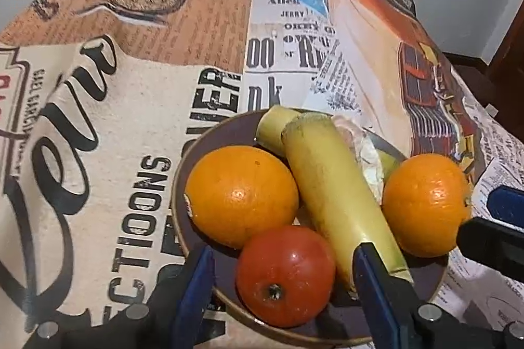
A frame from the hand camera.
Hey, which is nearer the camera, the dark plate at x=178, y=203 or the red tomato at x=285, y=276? The red tomato
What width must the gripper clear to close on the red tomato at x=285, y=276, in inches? 2 in
